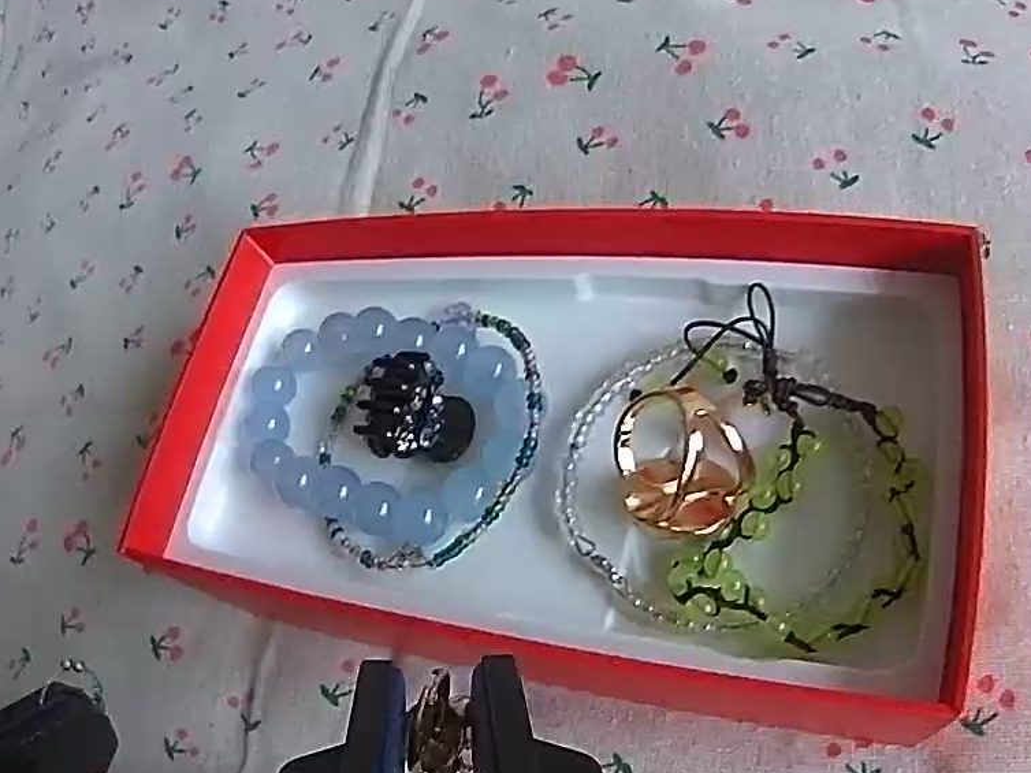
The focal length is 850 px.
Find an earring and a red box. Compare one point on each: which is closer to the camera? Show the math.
Earring: pixel (691, 497), depth ≈ 15.5 cm
Red box: pixel (523, 244), depth ≈ 18.4 cm
Compare the depths: 15.5 < 18.4
Answer: earring
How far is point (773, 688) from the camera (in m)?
0.119
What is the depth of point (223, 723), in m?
0.219
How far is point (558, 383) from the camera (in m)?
0.179
